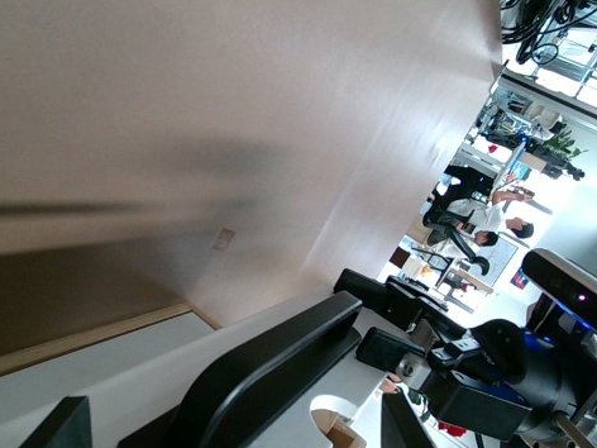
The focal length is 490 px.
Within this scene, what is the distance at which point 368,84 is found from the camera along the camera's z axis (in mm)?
570

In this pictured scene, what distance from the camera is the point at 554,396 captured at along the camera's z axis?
0.345 metres

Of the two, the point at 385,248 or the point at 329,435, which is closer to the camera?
the point at 329,435

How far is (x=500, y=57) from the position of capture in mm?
1235

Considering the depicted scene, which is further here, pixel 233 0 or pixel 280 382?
pixel 233 0

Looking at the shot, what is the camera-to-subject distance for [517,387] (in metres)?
0.340

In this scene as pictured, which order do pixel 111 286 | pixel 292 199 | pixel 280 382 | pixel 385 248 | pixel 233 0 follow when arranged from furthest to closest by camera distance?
pixel 385 248 > pixel 292 199 > pixel 111 286 > pixel 233 0 > pixel 280 382

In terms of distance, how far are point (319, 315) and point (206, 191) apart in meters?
0.179

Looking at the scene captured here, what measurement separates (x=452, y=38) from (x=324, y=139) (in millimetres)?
358

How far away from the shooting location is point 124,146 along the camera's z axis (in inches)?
11.30

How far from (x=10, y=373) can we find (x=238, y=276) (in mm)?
283

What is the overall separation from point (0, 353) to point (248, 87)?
0.246 metres

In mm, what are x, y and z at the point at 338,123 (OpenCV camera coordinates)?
(44, -114, 557)

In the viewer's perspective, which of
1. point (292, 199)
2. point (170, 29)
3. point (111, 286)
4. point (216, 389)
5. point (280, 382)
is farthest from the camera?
point (292, 199)

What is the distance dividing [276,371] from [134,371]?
0.066 meters

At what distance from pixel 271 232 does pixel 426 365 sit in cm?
27.8

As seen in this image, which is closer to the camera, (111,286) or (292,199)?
(111,286)

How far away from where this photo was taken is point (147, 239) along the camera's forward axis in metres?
0.360

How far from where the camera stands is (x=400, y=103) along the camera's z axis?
72.3cm

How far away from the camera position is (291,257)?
0.684 meters

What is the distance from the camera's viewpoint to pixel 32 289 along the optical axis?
28.5 cm

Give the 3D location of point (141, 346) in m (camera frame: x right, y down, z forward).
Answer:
(-0.126, 0.097, 0.384)

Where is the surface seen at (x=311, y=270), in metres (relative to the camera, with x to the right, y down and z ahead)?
(0.021, 0.076, 0.819)
